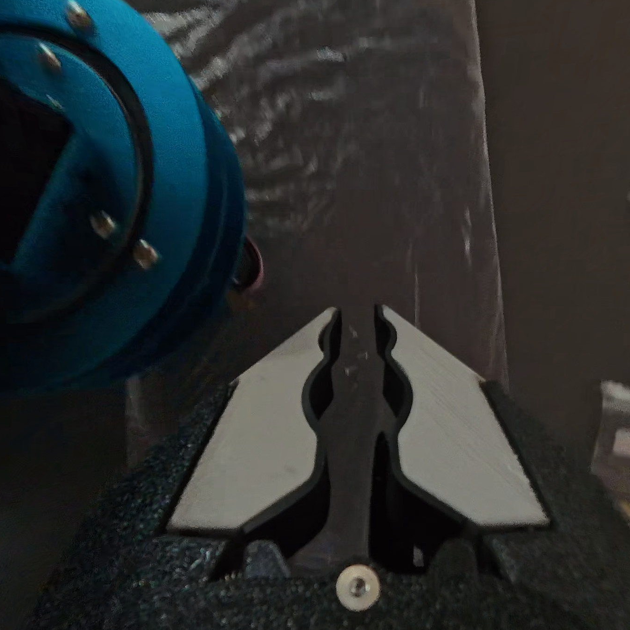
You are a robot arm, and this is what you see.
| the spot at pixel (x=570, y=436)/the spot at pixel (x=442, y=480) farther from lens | spot at pixel (x=570, y=436) |
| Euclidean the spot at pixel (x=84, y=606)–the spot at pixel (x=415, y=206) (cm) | 16.9 |
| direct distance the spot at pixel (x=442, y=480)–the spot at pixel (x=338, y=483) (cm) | 10.6 |
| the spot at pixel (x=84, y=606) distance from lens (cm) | 5.4 |
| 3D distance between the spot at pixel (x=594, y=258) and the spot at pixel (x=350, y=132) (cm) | 12.5 |
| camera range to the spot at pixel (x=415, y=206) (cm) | 17.3 |
